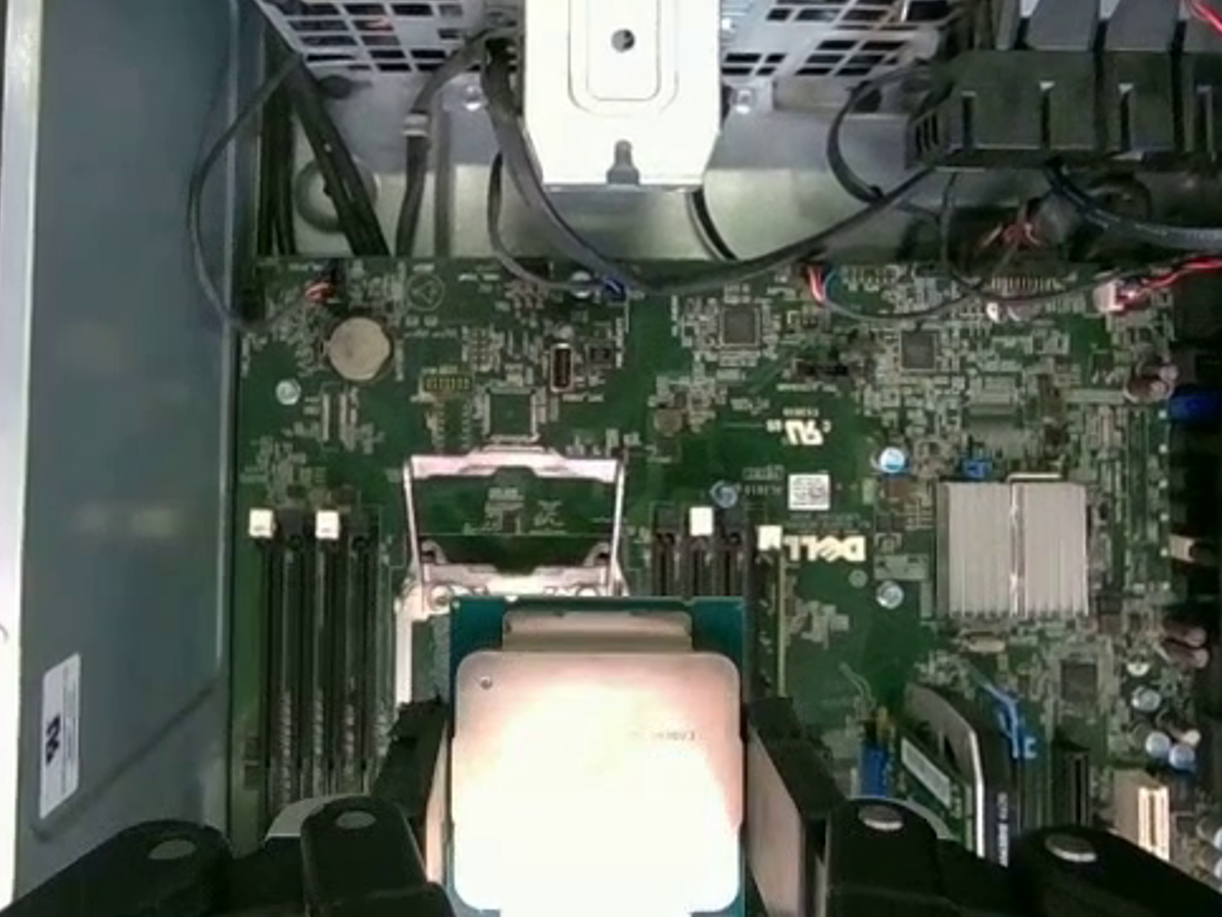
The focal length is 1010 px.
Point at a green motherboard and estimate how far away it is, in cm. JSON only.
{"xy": [927, 501], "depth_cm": 32.2}
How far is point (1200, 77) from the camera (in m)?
0.253
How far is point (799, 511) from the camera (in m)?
0.322
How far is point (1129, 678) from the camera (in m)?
0.319
